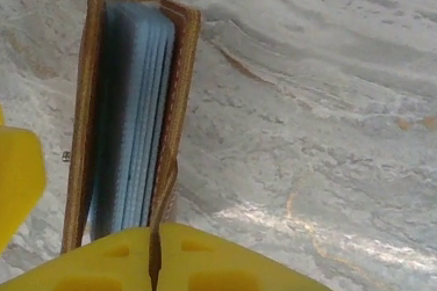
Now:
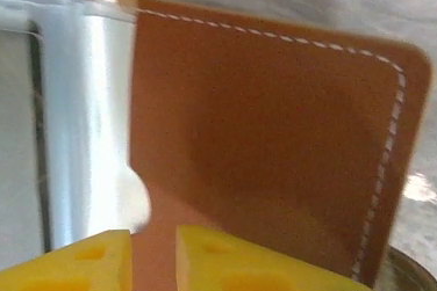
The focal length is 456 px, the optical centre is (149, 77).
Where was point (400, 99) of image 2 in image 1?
moved
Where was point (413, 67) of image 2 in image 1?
moved
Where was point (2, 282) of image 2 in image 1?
on the gripper
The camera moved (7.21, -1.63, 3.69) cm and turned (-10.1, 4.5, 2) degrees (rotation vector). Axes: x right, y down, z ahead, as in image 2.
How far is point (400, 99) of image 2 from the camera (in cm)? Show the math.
Match in image 1: it moved, so can't triangulate
Estimated depth ≈ 8.1 cm
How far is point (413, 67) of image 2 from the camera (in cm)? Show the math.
Match in image 1: it moved, so can't triangulate
Estimated depth ≈ 8.1 cm
